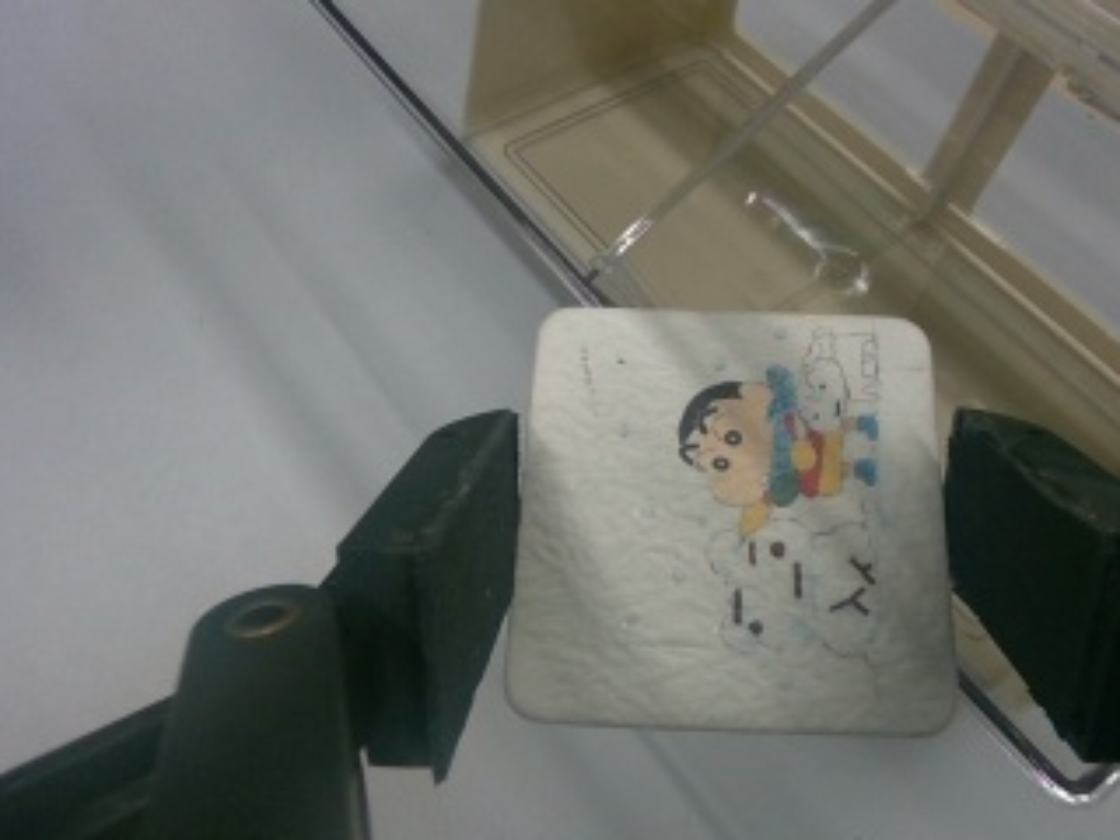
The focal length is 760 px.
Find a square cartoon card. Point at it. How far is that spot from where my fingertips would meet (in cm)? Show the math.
Where the fingertips would meet: pixel (727, 463), depth ~ 11.2 cm
Square cartoon card: pixel (729, 516), depth ~ 8.7 cm
Ahead = object depth - fingertip depth = 8.7 - 11.2 = -2.5 cm
Right of the fingertips ~ -0.2 cm
Down from the fingertips ~ 0.5 cm
Distance = sqrt(ahead**2 + right**2 + down**2) = sqrt((-2.5)**2 + (-0.2)**2 + 0.5**2) = 2.6 cm
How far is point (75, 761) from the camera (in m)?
0.06
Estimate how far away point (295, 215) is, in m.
0.26
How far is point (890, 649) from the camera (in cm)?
8.3
